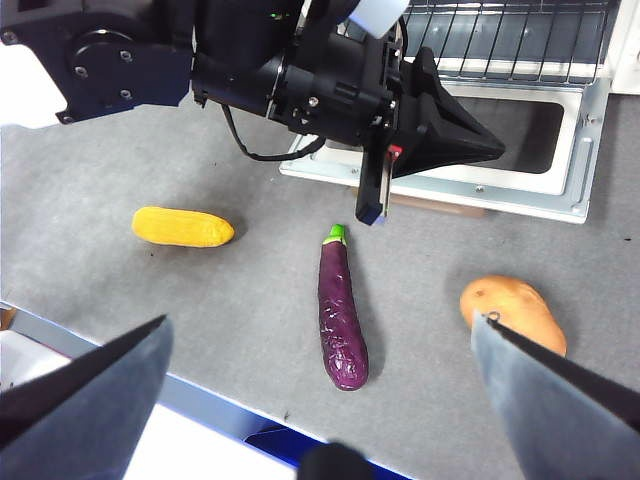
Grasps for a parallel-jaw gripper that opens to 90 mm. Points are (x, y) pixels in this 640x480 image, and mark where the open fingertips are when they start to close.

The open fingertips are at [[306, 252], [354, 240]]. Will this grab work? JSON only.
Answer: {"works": false, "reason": "off_balance"}

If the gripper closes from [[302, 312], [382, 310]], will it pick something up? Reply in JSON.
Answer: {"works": true}

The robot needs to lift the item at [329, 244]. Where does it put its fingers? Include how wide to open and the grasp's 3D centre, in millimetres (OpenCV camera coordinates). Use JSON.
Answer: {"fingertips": [[314, 309], [366, 296]], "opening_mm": 54, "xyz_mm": [12, 64, 447]}

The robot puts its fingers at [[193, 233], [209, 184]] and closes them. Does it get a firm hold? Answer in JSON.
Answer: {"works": false, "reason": "finger_hits_object"}

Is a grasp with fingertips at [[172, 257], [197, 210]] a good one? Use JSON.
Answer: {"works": true}

